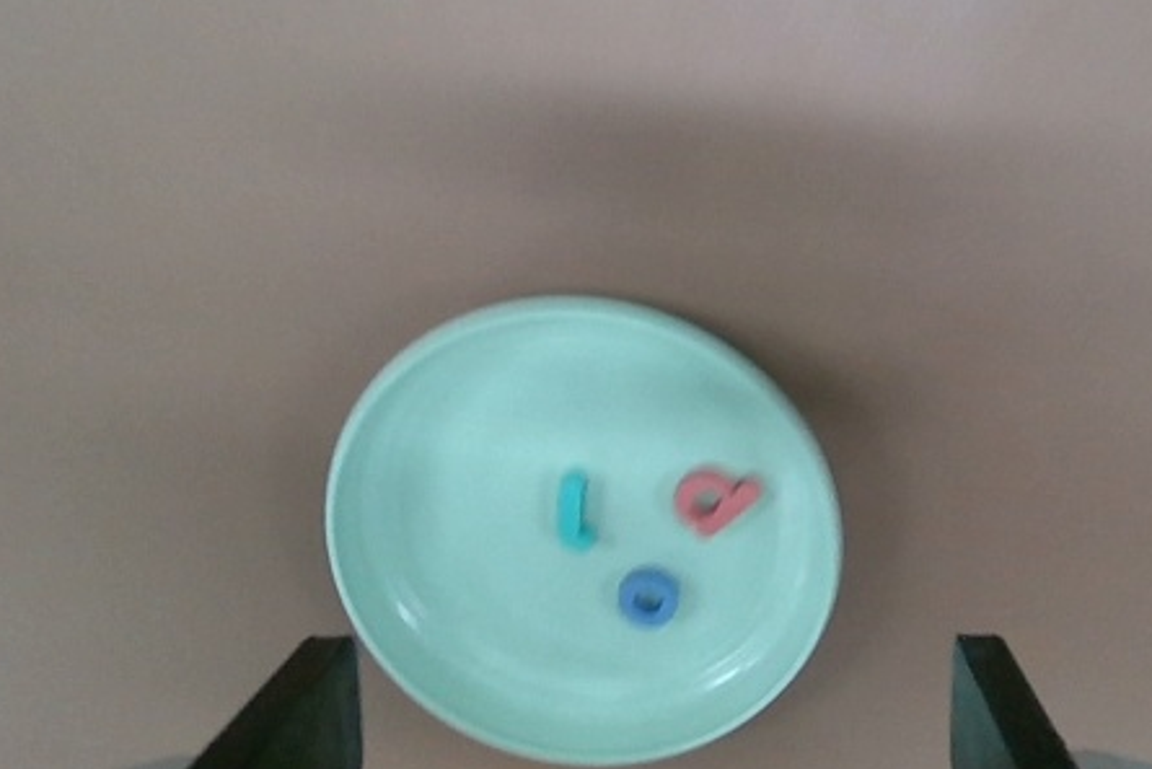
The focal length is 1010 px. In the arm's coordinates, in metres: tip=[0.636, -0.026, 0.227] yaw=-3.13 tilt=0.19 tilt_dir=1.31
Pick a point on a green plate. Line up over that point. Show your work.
Green plate: pixel (539, 402)
Going straight down, the gripper lands at: (725, 277)
Error right in the picture ≈ -0.074 m
Error up in the picture ≈ -0.047 m
Picture right, in the arm's axes = (cos(yaw), sin(yaw)) = (cos(-3.13), sin(-3.13)) = (-1.000, -0.012)
Picture up, in the arm's axes = (-sin(yaw), cos(yaw)) = (0.012, -1.000)
Move = error right × picture right + error up × picture up = -0.074 × (-1.000, -0.012) + (-0.047) × (0.012, -1.000) = (0.073, 0.048) m
Goal = tip + move = (0.636, -0.026) + (0.073, 0.048) = (0.709, 0.022) m
Distance to move = √(0.073² + 0.048²) = 0.087 m
Lined up before moving (within 0.02 m)? 0.087 ≥ 0.02, so no
